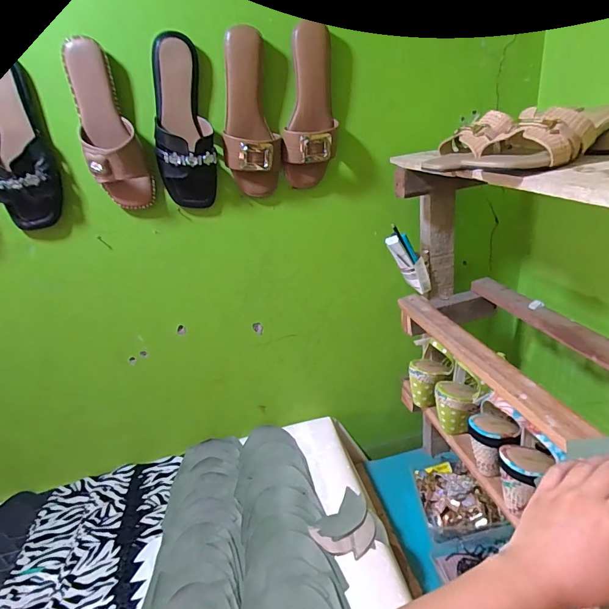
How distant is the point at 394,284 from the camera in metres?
0.877

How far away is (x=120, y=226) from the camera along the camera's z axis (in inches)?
29.51

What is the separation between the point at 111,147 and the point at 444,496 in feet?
2.885

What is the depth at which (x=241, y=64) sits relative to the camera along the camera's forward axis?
0.650 meters

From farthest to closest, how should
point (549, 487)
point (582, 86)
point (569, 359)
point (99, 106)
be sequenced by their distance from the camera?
point (569, 359) > point (582, 86) > point (99, 106) > point (549, 487)

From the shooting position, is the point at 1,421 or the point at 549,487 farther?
the point at 1,421

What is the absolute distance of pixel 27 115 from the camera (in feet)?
2.078

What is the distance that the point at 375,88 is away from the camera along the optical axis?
72.7 cm

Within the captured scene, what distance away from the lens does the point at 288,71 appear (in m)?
0.685

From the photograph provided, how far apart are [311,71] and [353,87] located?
0.290 feet

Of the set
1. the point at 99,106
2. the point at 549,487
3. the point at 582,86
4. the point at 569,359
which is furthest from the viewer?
the point at 569,359

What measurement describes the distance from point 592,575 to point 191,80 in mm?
761

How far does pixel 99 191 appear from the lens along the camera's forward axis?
0.717 metres

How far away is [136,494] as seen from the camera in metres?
0.835

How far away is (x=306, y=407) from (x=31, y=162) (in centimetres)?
72.1

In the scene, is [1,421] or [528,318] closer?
[528,318]

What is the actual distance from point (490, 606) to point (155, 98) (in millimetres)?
767

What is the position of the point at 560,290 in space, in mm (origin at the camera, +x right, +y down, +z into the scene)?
(520, -29, 820)

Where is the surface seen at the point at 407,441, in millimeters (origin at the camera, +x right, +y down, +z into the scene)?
(267, 355, 1048)

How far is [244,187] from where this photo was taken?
728 mm

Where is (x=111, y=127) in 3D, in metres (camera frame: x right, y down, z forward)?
(-0.306, -0.281, 0.640)

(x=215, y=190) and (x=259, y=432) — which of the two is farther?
(x=259, y=432)

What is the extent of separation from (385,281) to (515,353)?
1.354 feet
